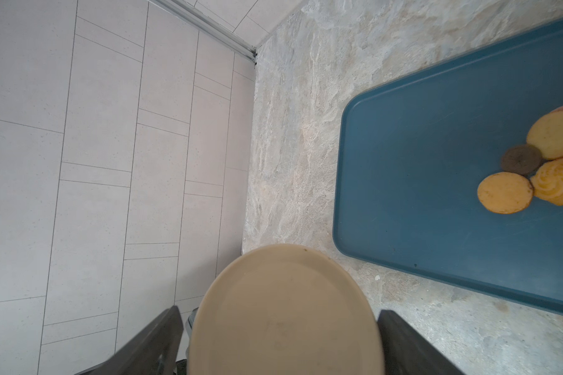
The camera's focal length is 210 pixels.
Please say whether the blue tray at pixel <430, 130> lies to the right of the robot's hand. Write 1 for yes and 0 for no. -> 1
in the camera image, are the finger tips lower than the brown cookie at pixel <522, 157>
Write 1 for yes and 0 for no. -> 1.
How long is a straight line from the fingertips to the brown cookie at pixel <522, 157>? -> 30.3 centimeters.
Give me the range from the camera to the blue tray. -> 29.8 centimeters.
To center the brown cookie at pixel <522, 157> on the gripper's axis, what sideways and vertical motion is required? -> 25.8 centimeters right and 2.5 centimeters up.
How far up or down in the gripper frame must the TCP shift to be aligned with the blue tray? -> 3.6 centimeters up.
